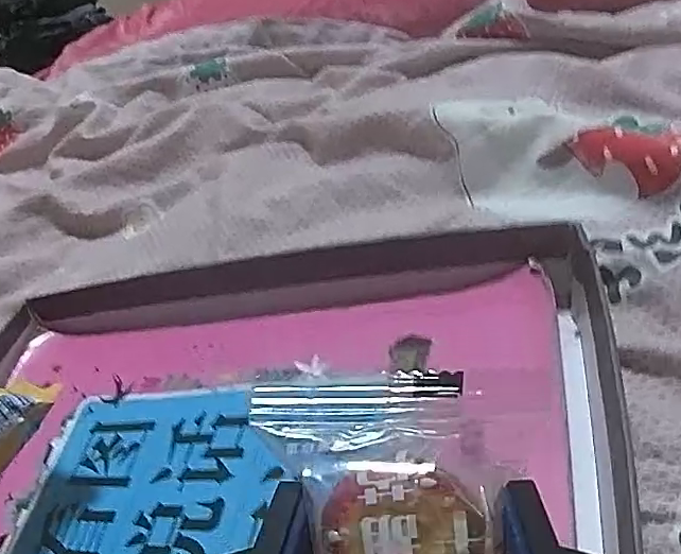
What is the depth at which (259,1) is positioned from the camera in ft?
2.186

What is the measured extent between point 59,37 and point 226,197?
6.172 ft

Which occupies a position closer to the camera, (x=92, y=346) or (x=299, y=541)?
(x=299, y=541)

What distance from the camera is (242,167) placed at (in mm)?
425

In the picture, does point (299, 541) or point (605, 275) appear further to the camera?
point (605, 275)

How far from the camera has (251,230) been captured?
376 mm

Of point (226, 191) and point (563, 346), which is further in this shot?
point (226, 191)

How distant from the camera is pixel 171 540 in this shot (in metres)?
0.218

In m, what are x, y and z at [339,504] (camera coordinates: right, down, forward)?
(-0.001, 0.041, 0.112)

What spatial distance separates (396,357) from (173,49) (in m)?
0.484

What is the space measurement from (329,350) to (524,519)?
185 millimetres

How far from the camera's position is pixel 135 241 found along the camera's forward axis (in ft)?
1.363

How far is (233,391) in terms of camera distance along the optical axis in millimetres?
276

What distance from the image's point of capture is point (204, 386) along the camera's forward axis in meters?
0.285

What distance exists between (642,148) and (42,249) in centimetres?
40.1

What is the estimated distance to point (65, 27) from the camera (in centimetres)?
191.5

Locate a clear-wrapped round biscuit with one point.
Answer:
[402, 539]

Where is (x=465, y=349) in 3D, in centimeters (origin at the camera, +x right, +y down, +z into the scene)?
(4.9, 2.9, 25.3)
